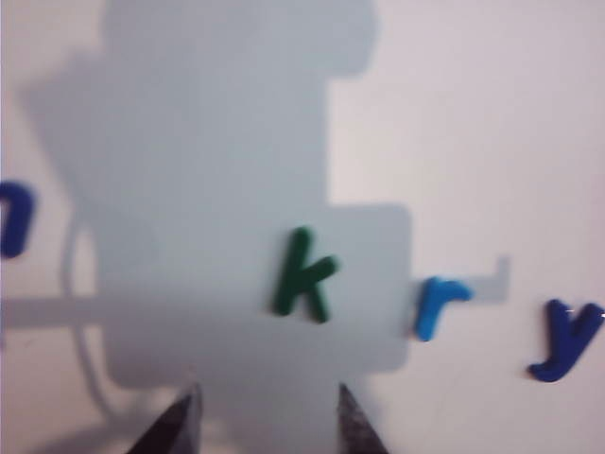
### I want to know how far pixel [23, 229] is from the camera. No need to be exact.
0.14 meters

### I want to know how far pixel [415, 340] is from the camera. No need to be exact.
0.16 meters

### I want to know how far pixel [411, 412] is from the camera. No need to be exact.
0.17 meters

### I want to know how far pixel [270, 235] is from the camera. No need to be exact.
0.15 meters

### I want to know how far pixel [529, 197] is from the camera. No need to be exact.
0.16 meters

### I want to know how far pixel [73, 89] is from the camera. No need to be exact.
0.13 meters

